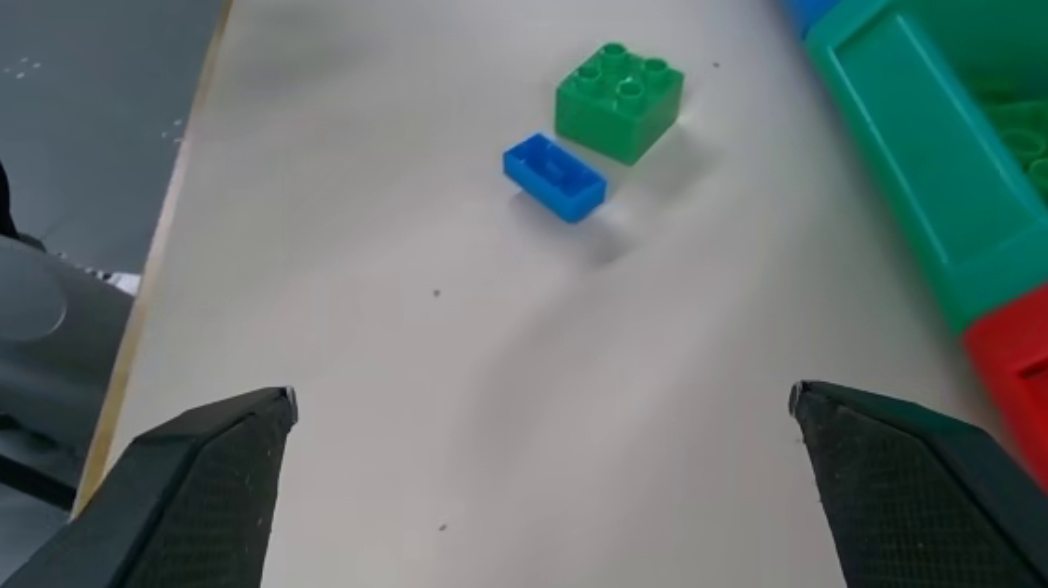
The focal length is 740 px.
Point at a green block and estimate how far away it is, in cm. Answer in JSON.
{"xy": [620, 99], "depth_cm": 23.7}
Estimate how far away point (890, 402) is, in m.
0.086
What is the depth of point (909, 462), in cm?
7.5
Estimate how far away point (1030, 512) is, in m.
0.065
